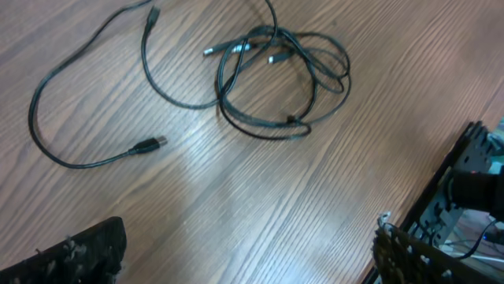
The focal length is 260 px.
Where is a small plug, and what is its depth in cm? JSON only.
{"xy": [151, 144], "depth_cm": 33.1}
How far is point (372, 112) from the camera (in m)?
0.44
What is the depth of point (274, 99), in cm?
39.0
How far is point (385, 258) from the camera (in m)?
0.09
